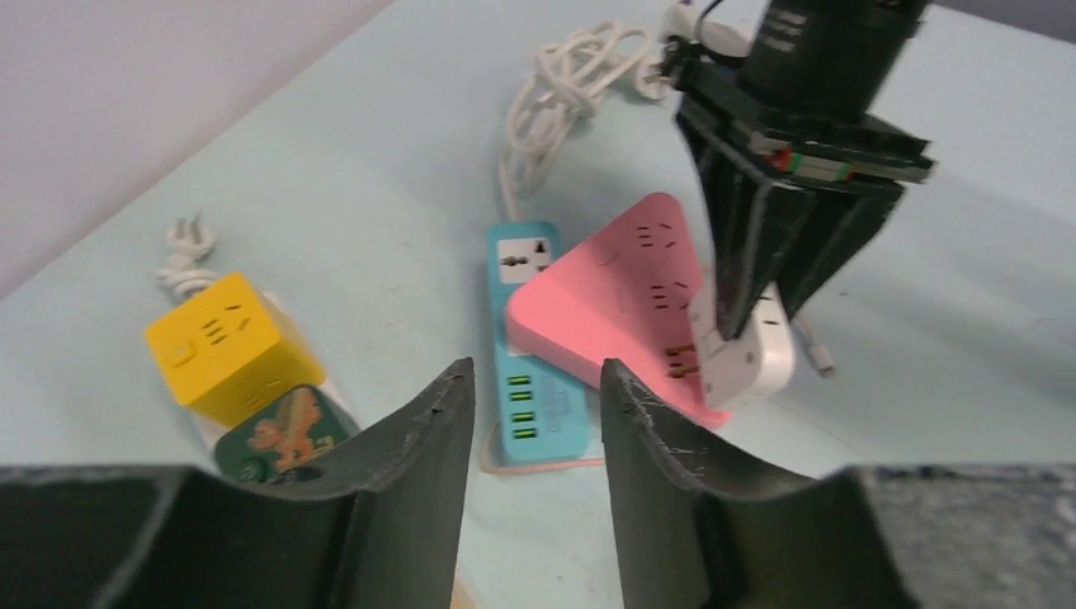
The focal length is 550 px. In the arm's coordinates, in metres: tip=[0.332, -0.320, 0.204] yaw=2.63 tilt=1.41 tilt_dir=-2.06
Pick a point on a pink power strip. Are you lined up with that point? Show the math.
Pink power strip: pixel (599, 310)
Where the gripper would land if lowered vertically: (571, 509)
Gap right in the picture ~ 0.022 m
Gap up in the picture ~ 0.096 m
Picture right, in the arm's axes = (cos(yaw), sin(yaw)) = (cos(2.63), sin(2.63)) = (-0.872, 0.490)
Picture up, in the arm's axes = (-sin(yaw), cos(yaw)) = (-0.490, -0.872)
Move = gap right * picture right + gap up * picture up = 0.022 * (-0.872, 0.490) + 0.096 * (-0.490, -0.872) = (-0.066, -0.073) m
New position = tip + move = (0.332, -0.320) + (-0.066, -0.073) = (0.266, -0.393) m
Length of the move = sqrt((-0.066)**2 + (-0.073)**2) = 0.098 m
Lined up (within 0.02 m)? 0.098 >= 0.02, so no
